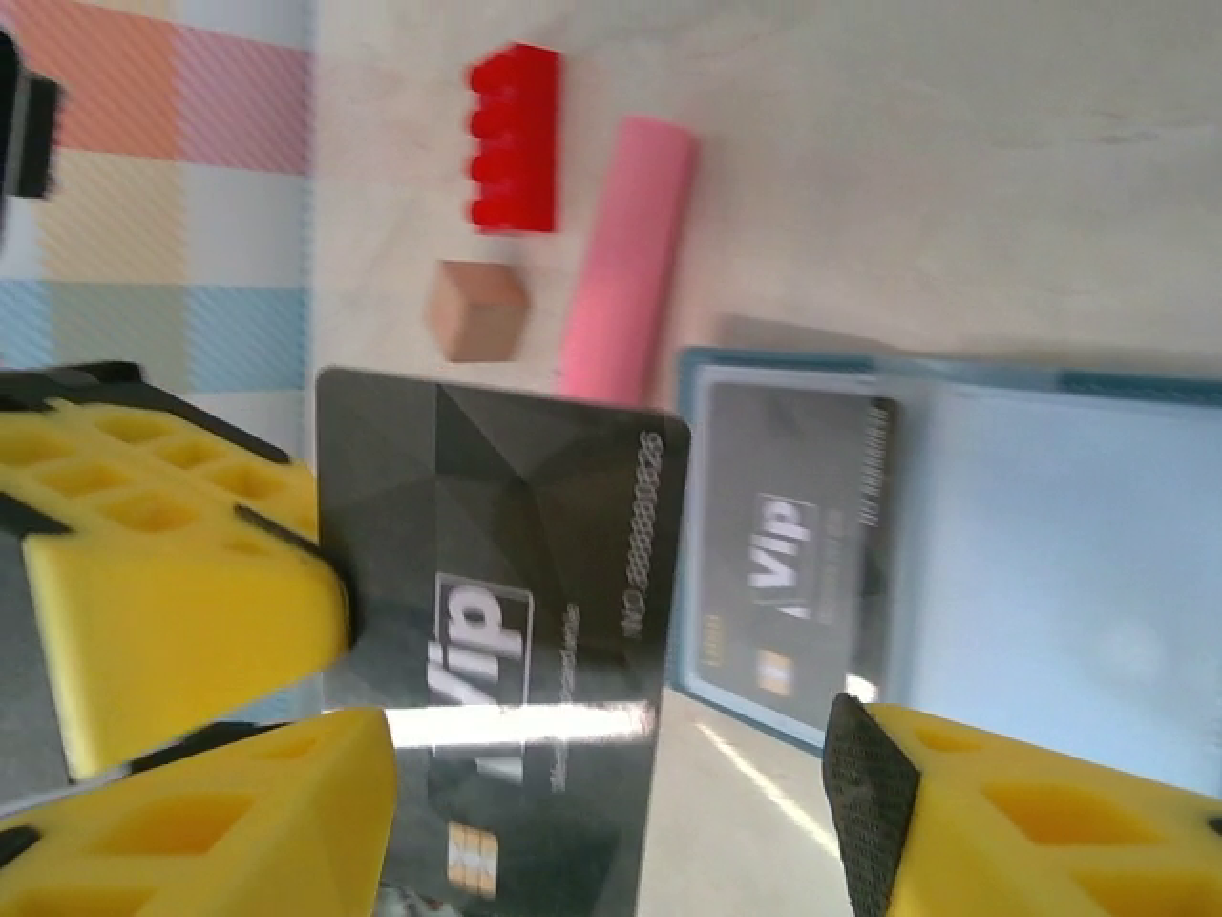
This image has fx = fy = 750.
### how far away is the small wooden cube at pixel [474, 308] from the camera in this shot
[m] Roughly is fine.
Its depth is about 0.29 m.

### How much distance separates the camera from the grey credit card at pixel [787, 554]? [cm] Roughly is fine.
Estimated at 19 cm.

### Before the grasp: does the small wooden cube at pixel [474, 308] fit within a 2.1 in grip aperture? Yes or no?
yes

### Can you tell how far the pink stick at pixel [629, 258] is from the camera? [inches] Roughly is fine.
Its depth is about 9 in.

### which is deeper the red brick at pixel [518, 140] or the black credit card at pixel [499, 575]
Farther: the red brick

